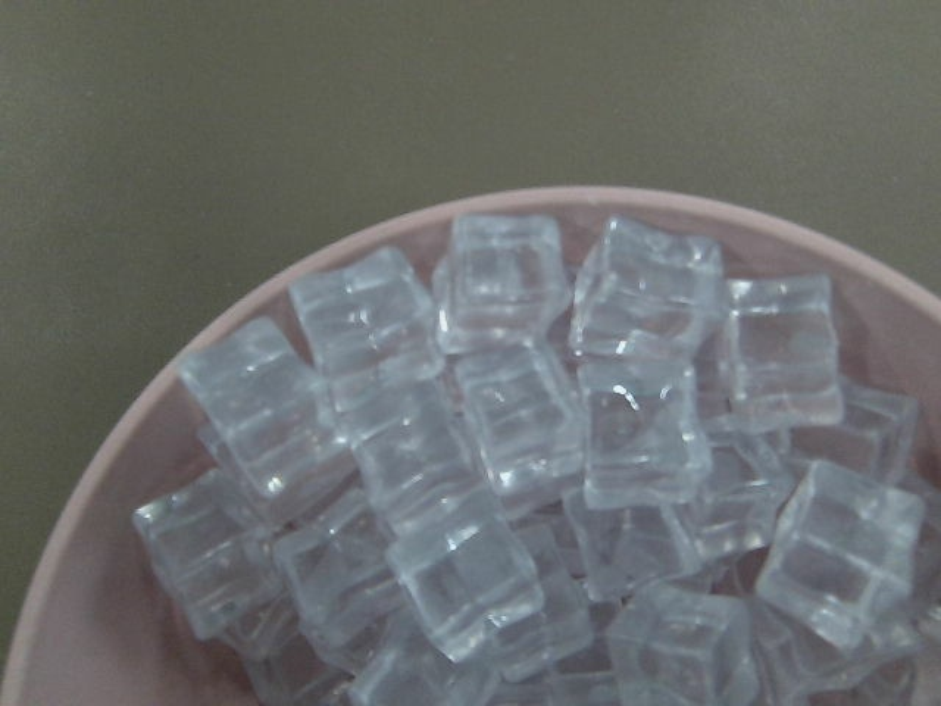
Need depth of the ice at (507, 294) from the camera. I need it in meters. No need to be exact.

0.14 meters.

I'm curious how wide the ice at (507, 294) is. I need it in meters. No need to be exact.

Just about 0.03 meters.

